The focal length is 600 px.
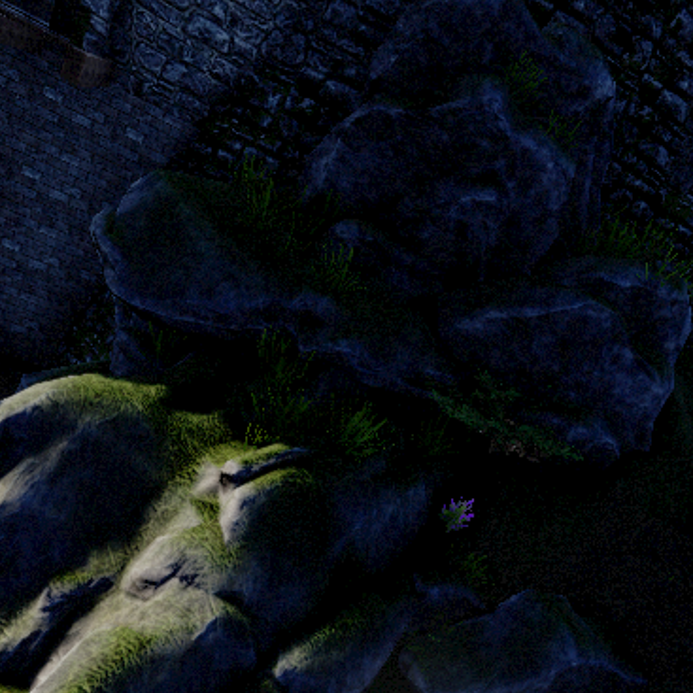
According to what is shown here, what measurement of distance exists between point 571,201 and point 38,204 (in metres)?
10.5

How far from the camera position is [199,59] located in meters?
12.3

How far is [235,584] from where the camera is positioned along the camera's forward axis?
634 cm

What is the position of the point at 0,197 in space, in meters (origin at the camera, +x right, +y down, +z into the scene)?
(-6.73, -2.81, 12.28)

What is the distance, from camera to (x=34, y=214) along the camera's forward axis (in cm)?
1250

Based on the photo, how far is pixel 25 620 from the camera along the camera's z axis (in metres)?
6.09

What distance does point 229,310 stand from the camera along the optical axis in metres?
8.57

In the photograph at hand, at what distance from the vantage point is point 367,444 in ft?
26.2

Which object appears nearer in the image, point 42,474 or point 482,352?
point 42,474

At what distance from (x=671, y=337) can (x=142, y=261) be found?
9604 millimetres

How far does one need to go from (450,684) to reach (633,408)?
577 centimetres

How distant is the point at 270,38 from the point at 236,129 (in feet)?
5.82

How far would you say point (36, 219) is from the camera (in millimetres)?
12530

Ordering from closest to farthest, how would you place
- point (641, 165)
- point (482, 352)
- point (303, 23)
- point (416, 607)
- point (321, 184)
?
point (416, 607), point (482, 352), point (321, 184), point (303, 23), point (641, 165)

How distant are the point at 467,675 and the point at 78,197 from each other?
36.8 ft

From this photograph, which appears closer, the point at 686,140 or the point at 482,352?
the point at 482,352

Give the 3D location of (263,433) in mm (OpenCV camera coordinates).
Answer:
(-1090, 1180, 7868)

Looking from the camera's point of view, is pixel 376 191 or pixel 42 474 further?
pixel 376 191

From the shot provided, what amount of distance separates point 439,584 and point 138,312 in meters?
5.65

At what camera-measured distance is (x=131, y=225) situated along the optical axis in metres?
9.02

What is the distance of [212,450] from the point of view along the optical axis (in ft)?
24.2

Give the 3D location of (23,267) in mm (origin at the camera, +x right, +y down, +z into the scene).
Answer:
(-6636, -1543, 12777)

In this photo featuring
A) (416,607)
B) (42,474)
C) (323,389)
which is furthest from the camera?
(323,389)
